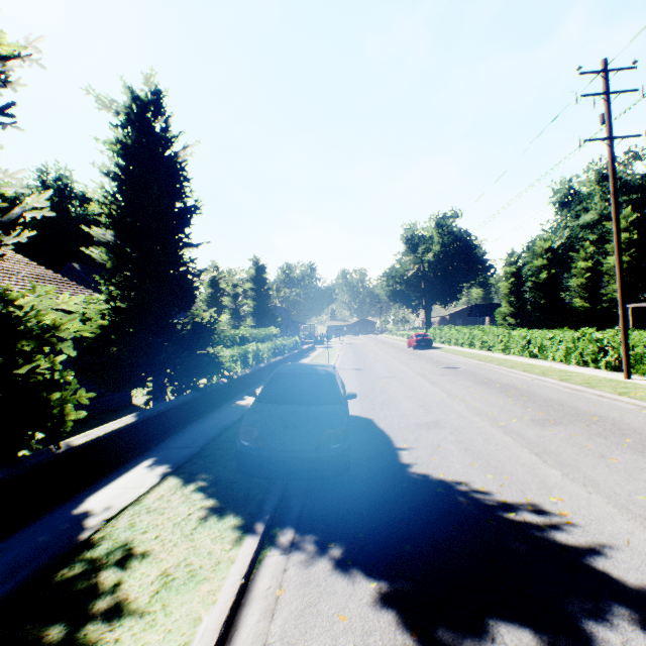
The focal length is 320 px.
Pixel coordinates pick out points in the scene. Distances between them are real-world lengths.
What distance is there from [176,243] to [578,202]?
68448 mm

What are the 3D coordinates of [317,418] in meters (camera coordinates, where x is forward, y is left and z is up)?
(5.41, 0.09, -1.60)

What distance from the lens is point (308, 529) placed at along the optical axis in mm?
4027

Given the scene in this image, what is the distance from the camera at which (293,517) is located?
170 inches

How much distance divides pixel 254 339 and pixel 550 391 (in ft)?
67.1

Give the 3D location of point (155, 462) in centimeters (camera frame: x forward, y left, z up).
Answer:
(617, 319, -267)

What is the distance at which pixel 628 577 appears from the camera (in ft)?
9.87

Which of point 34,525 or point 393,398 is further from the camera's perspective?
point 393,398

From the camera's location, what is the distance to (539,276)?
4375 cm

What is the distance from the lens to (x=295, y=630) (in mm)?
2674

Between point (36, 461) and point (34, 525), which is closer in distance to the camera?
point (34, 525)

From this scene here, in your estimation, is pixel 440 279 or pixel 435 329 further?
pixel 440 279

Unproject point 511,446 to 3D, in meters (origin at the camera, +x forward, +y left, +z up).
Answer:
(6.30, -3.67, -2.41)

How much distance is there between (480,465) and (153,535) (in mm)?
5010

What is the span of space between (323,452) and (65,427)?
3797 mm

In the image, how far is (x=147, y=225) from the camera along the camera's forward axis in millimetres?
9477

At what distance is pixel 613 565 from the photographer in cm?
317

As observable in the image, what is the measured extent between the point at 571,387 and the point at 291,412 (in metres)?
10.9

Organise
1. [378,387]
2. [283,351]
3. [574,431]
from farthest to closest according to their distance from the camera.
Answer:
[283,351] > [378,387] > [574,431]

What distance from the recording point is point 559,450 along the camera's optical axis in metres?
5.98

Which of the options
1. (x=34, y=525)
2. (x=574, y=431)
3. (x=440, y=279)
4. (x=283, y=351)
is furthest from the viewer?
(x=440, y=279)

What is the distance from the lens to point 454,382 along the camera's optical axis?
535 inches

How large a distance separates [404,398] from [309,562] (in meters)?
8.13
